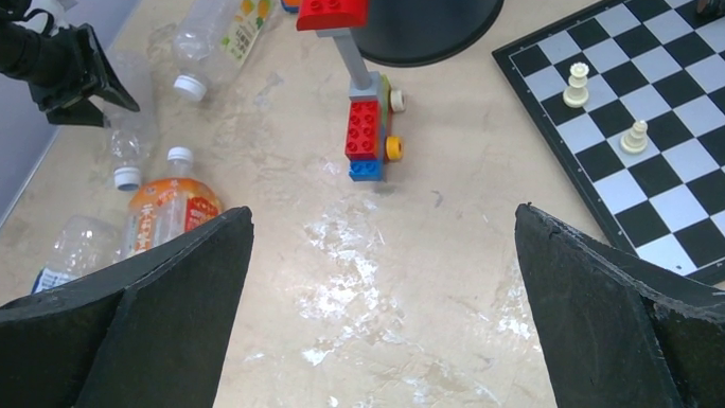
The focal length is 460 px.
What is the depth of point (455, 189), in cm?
50.6
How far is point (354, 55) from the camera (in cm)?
45.5
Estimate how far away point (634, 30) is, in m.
0.505
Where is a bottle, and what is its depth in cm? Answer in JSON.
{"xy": [218, 31], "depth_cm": 62.0}
